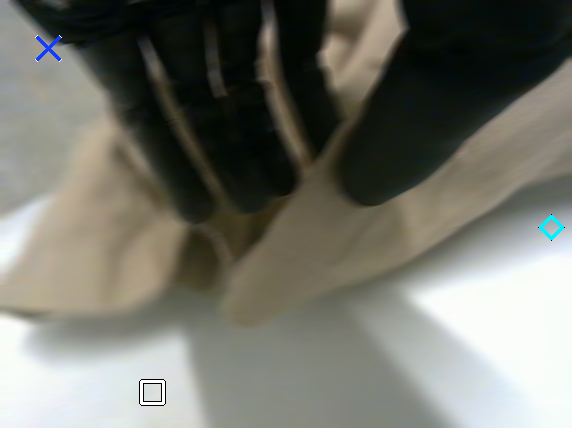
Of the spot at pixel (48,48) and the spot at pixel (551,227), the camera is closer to the spot at pixel (551,227).
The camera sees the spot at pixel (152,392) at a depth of 0.254 m.
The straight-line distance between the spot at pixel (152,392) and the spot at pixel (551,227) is 0.343 m.
